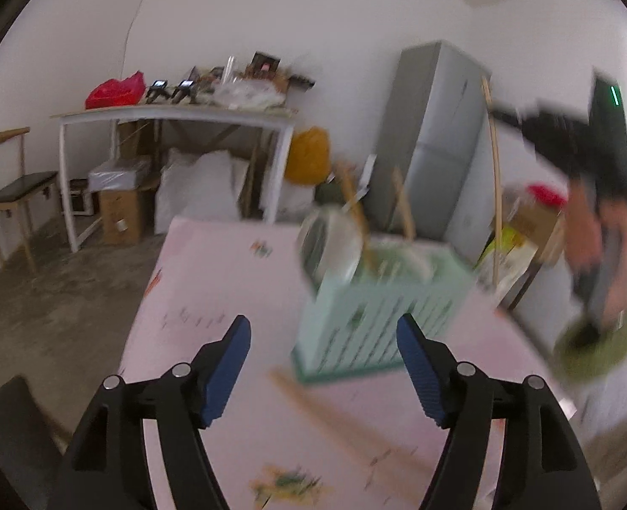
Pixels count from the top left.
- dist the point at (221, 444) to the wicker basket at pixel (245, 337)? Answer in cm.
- wicker basket not visible
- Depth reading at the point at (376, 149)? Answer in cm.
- 213.6 cm
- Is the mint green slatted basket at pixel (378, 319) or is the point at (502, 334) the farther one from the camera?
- the point at (502, 334)
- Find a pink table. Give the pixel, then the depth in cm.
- (239, 289), 35.6 cm
